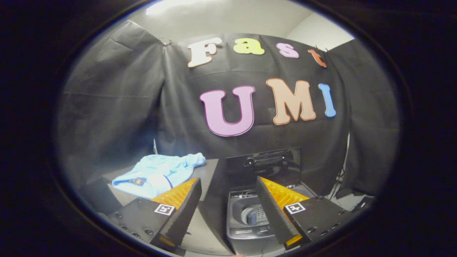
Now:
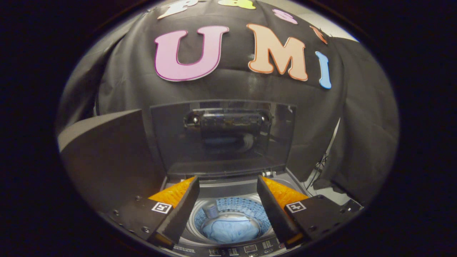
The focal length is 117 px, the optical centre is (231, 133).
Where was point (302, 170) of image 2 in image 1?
[321, 184]
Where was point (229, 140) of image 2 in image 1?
[267, 170]
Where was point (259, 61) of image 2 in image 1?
[279, 116]
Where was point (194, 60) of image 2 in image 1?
[236, 120]
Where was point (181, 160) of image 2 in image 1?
[241, 184]
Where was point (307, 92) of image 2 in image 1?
[317, 127]
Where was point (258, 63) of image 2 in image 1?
[279, 117]
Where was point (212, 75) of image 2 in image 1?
[250, 130]
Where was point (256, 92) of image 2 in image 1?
[281, 138]
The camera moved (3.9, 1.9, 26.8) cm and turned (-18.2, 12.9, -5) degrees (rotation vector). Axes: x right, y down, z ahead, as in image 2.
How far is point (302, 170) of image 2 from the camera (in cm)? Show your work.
Match in image 1: (321, 184)
Lens distortion: too large to triangulate
Depth ≈ 78.9 cm
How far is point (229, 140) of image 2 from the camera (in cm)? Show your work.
Match in image 1: (267, 170)
Lens distortion: too large to triangulate
Depth ≈ 27.3 cm
